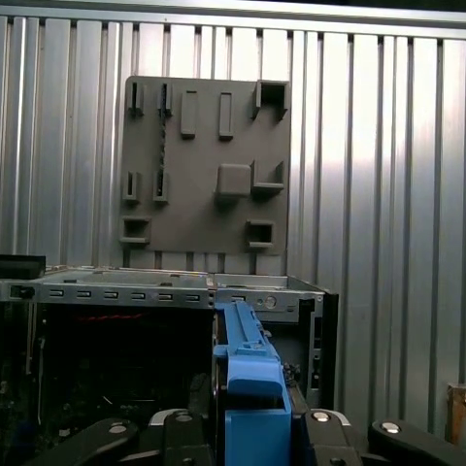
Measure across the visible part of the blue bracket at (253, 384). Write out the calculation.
Real size: about 1.8 cm
Endpoints: (227, 387), (284, 381)
Size in the image = sqrt((284 - 227)^2 + (387 - 381)^2) = 57 px
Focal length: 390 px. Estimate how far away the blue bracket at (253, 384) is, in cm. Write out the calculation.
Distance from the camera = focal length * real size / size in the image = 390 * 1.8 / 57 = 12.3 cm
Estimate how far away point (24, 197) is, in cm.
47.7
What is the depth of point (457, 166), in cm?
49.8
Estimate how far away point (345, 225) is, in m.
0.491
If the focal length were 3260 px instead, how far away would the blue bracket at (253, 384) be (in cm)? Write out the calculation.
Distance from the camera = focal length * real size / size in the image = 3260 * 1.8 / 57 = 102.9 cm
